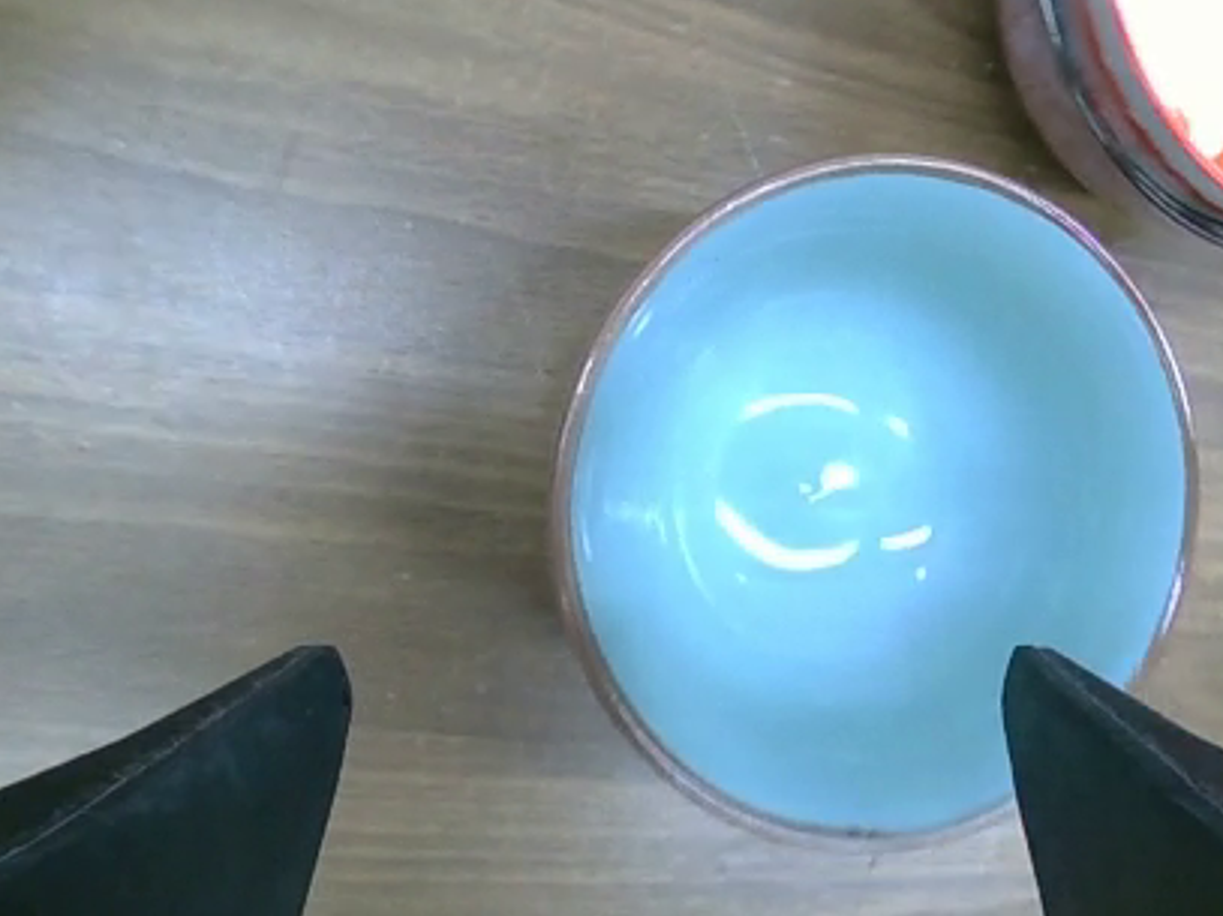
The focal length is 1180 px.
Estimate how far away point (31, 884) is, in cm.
8.3
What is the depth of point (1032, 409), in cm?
22.9
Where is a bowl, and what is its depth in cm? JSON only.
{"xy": [878, 451], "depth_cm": 23.9}
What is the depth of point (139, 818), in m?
0.098
